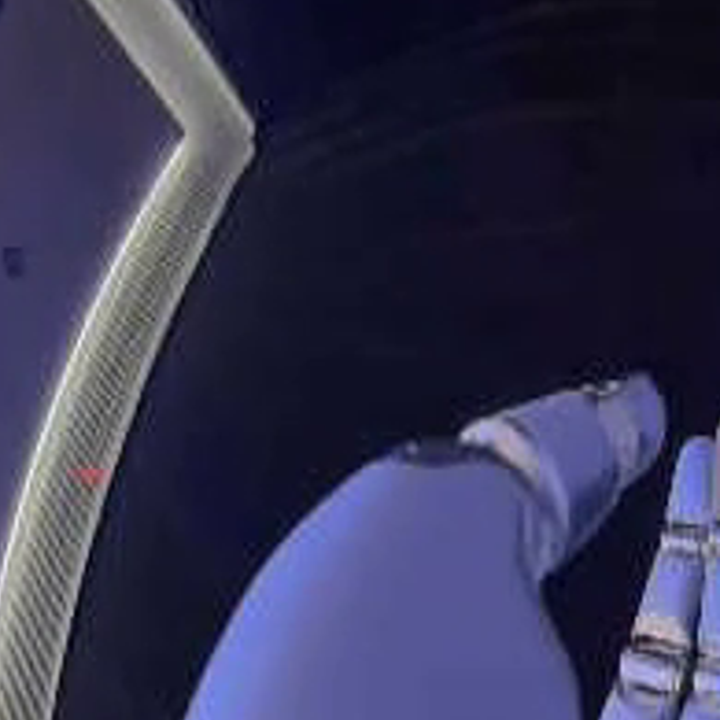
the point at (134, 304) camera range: 168 centimetres
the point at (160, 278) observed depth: 178 centimetres
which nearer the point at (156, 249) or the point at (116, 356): the point at (116, 356)
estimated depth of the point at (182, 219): 195 centimetres
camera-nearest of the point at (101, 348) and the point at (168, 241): the point at (101, 348)
